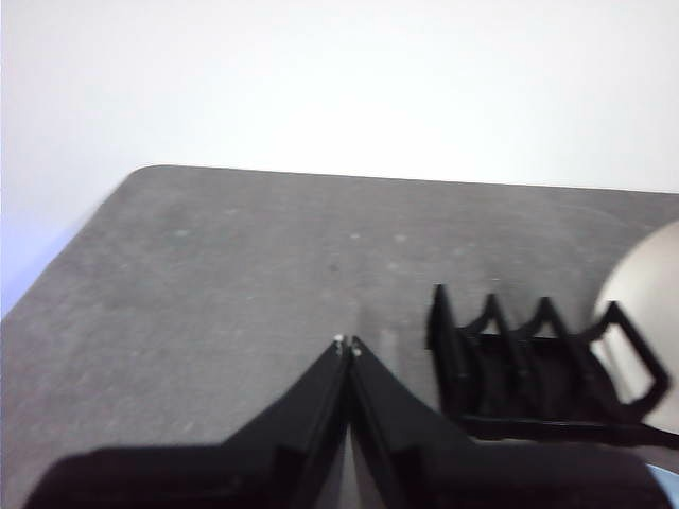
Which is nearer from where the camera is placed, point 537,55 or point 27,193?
point 537,55

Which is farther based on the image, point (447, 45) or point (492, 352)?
point (447, 45)

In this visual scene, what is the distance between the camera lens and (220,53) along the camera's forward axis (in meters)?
0.737

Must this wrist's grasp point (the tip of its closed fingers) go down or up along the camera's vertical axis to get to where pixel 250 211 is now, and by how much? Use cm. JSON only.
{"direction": "up", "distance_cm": 9.2}

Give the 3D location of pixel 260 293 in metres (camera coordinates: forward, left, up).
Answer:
(0.563, 0.102, -0.045)

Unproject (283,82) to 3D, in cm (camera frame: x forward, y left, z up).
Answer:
(76.4, 10.1, 27.4)

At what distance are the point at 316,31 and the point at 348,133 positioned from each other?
16.3 centimetres

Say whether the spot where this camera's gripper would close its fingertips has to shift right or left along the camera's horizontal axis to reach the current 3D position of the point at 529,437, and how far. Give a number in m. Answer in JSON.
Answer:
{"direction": "right", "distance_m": 0.157}

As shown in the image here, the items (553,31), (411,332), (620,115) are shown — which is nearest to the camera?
(411,332)

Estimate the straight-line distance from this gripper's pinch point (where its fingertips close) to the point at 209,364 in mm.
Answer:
369

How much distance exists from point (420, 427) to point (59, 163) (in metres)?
0.907

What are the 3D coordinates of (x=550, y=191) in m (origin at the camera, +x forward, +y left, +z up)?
(0.841, -0.352, 0.111)

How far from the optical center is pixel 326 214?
0.723 metres

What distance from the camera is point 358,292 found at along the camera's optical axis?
576 millimetres

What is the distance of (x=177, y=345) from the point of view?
48.6 centimetres

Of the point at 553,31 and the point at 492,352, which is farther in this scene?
the point at 553,31

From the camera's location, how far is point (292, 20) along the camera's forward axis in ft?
2.348

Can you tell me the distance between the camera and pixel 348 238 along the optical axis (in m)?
0.673

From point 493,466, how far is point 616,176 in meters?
0.952

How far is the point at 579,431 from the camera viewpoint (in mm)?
413

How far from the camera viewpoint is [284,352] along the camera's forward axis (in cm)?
48.7

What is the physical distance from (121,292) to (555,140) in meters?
0.713

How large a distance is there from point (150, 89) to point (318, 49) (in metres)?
0.273

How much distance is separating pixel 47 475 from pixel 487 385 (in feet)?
1.389

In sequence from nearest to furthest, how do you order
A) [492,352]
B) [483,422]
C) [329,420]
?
[329,420] < [483,422] < [492,352]

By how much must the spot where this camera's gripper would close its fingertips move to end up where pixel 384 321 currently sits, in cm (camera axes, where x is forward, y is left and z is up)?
(40.3, -4.2, -4.8)

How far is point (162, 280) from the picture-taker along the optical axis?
0.569 meters
